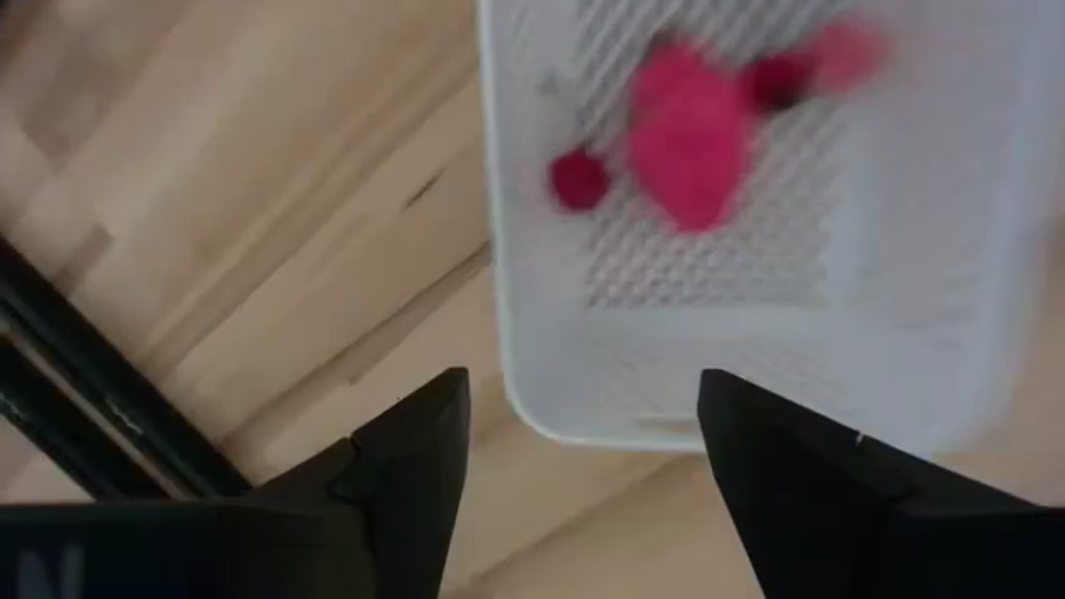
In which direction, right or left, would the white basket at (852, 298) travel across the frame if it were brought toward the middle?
left
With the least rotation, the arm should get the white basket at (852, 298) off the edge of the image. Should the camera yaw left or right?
left
